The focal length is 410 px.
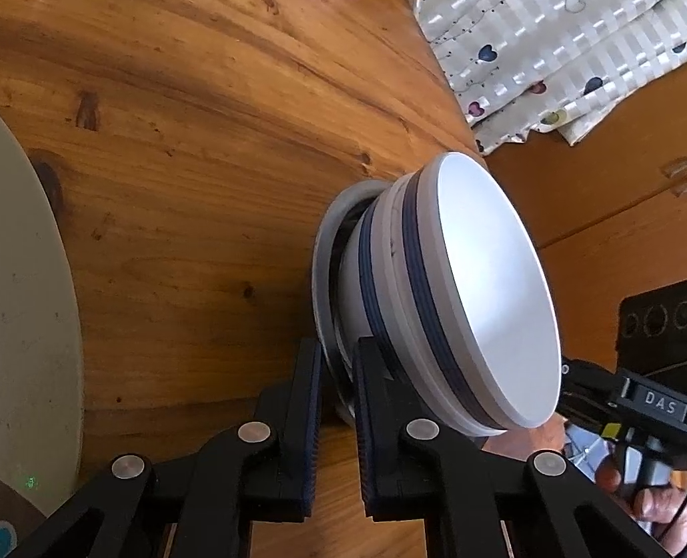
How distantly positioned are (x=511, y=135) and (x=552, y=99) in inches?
6.04

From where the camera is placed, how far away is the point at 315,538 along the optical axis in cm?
13.8

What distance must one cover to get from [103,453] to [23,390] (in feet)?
0.14

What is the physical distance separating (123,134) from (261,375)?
10.8cm

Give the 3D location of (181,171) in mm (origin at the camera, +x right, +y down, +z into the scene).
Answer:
(-66, -43, 152)

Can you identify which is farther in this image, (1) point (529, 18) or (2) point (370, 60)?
(1) point (529, 18)

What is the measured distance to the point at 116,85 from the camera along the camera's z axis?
13.7 centimetres

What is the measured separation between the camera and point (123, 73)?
0.14 metres

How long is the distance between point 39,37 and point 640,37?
1101mm

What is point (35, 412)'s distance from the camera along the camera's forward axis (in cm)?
6.5

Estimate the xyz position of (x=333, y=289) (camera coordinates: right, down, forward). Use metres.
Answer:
(-0.003, 0.004, 0.135)

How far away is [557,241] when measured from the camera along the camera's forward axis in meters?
0.96

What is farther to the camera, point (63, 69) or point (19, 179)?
point (63, 69)

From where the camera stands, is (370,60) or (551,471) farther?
(370,60)

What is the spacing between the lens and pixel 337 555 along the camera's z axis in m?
0.14

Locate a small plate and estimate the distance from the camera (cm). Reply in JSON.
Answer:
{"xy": [329, 259], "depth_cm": 13.7}

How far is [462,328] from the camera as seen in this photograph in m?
0.11

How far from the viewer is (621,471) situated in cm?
18.8
